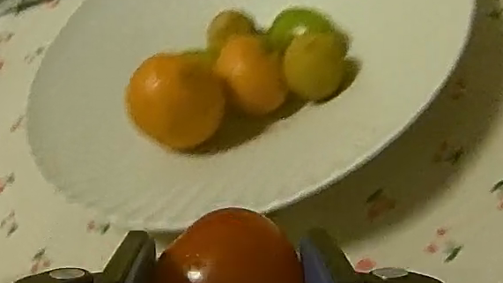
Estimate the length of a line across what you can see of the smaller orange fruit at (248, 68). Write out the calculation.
Real span ≈ 3.8 cm
Opposite edges: (230, 37), (274, 111)
Apparent span = √((274 − 230)² + (111 − 37)²) = 86 px
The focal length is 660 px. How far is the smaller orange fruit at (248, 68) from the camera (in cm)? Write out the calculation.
Depth = focal length × real span ÷ apparent span = 660 × 3.8 ÷ 86 = 29.2 cm
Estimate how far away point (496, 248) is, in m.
0.209
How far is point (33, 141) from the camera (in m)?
0.288
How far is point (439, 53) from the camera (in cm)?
23.9
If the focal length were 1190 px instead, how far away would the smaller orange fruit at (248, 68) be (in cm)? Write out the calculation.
Depth = focal length × real span ÷ apparent span = 1190 × 3.8 ÷ 86 = 52.6 cm
